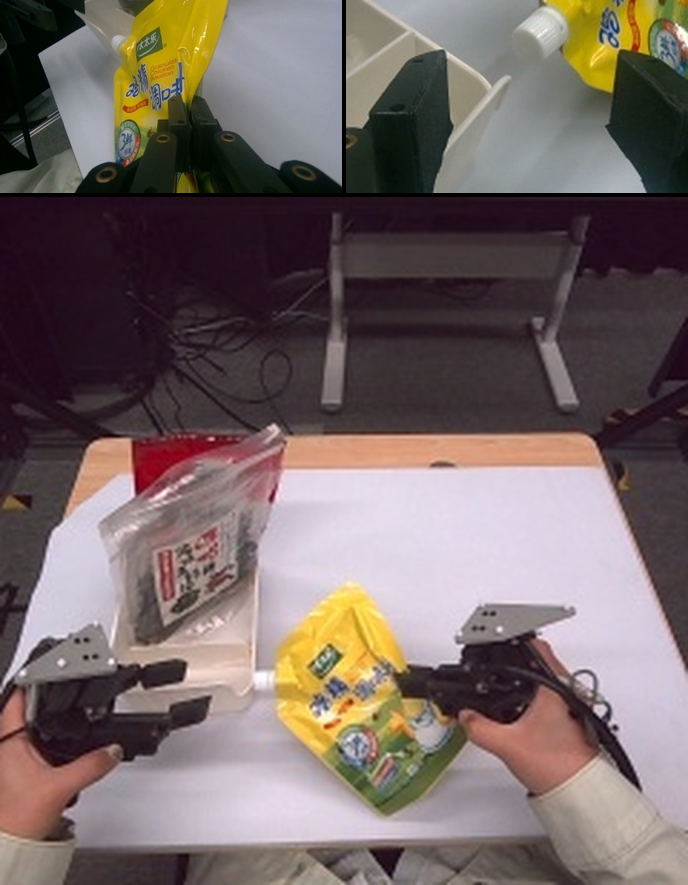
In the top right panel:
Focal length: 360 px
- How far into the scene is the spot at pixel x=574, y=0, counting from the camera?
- 17.9 centimeters
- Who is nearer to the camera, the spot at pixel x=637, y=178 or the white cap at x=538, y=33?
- the white cap at x=538, y=33
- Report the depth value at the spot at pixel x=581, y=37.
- 19.0 centimeters
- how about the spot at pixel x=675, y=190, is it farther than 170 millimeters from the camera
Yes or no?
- no
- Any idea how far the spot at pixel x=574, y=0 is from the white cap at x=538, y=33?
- 2.9 centimeters
